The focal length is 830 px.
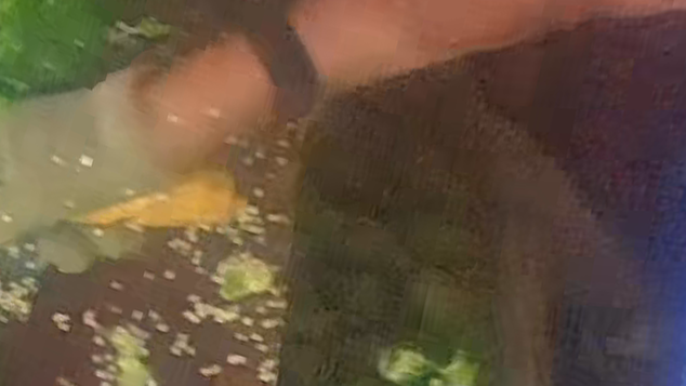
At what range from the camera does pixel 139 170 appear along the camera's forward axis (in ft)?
1.20

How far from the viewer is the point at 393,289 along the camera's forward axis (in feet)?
2.10

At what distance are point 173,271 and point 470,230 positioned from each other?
227 mm

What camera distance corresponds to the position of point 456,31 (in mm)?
418

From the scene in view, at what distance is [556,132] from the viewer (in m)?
0.49

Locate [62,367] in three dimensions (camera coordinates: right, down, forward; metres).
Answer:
(-0.148, 0.093, 0.419)

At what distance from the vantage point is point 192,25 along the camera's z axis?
49.2 centimetres

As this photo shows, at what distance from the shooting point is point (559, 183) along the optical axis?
51.2 cm

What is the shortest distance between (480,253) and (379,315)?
10.0 centimetres

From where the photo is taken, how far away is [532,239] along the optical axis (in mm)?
546

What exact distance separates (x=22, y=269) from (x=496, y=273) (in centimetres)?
31.8

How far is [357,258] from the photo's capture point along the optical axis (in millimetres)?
648

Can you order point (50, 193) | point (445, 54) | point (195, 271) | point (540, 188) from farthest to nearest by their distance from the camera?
point (540, 188)
point (195, 271)
point (445, 54)
point (50, 193)

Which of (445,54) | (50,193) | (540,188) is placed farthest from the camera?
(540,188)

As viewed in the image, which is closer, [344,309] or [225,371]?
[225,371]

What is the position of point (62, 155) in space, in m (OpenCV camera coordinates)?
(-0.125, -0.017, 0.355)

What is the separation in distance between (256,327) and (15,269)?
0.436 feet

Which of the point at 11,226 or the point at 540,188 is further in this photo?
the point at 540,188

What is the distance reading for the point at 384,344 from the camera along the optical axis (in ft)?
2.10

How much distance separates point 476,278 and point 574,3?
24.3 cm

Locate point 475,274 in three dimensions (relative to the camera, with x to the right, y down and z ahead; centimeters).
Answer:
(9.0, 5.7, 59.7)

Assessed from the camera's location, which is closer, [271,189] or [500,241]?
[271,189]

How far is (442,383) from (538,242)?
0.460 ft
